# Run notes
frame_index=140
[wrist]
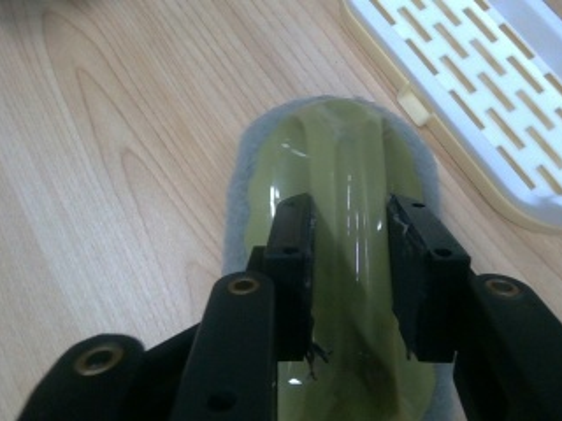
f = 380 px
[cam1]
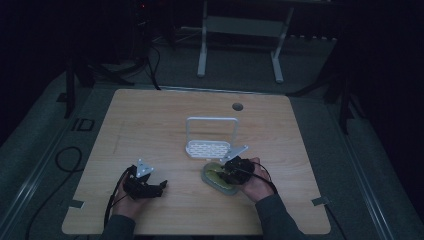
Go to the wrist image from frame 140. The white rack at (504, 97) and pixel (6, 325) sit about 22.2 cm from each other.
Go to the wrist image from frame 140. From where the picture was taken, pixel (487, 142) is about 15.0 cm away.
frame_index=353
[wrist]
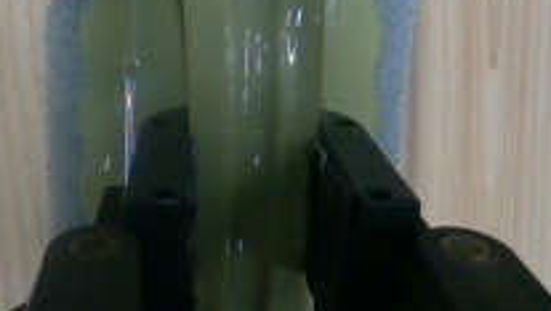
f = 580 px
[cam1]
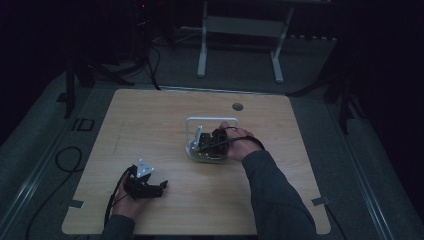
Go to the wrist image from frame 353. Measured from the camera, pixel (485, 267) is 7.4 cm away.
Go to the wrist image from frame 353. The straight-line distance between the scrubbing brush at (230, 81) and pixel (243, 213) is 2.1 cm.
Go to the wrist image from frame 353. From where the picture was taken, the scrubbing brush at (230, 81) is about 9.0 cm away.
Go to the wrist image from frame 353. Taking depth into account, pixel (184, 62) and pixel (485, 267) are 5.3 cm apart.
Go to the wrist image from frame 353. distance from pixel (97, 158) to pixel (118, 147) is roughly 0.5 cm
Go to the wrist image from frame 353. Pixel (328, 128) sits 9.7 cm from the camera.
